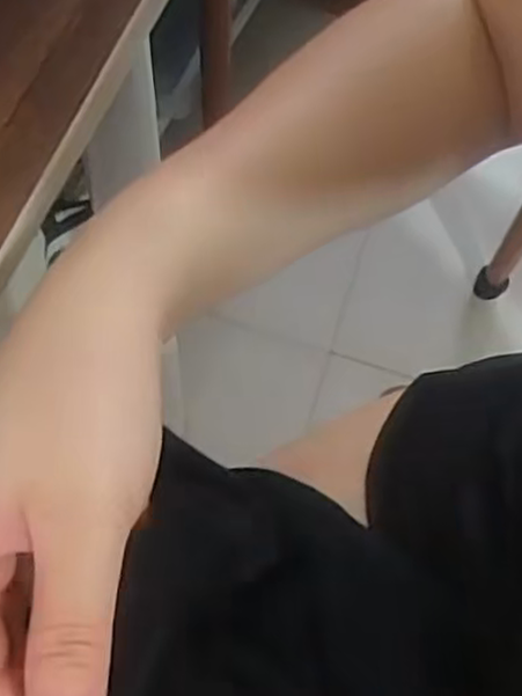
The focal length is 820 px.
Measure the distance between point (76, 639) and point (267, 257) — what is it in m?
0.133

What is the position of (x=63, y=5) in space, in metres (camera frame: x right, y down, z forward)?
(-0.081, -0.140, 0.321)

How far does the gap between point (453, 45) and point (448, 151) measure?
0.039 metres

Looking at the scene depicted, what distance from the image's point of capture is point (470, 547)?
1.265 feet

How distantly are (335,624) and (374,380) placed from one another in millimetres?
664

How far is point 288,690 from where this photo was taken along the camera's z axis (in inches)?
14.51

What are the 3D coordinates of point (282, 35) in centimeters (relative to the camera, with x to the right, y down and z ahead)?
(3.1, -42.6, 109.4)

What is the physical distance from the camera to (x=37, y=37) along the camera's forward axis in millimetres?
312

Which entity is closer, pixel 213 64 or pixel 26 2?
pixel 26 2

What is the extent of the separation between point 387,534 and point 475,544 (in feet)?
0.126

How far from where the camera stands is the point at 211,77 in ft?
3.663

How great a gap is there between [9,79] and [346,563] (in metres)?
0.255

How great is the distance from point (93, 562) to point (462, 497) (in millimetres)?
239

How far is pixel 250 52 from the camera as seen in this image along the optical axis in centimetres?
109.5

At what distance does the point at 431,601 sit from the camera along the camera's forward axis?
0.380 metres

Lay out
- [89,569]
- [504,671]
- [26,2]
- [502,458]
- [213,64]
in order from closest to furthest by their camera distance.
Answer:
[89,569], [26,2], [504,671], [502,458], [213,64]

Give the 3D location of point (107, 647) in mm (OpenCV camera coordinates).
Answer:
(-37, 71, 202)

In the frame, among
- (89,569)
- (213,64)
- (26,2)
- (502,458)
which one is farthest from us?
(213,64)

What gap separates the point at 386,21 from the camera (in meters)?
0.303

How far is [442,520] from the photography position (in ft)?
1.294

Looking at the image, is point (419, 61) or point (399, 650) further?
point (399, 650)

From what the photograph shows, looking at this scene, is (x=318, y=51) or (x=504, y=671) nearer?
(x=318, y=51)

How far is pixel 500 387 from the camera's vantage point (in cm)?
45.8
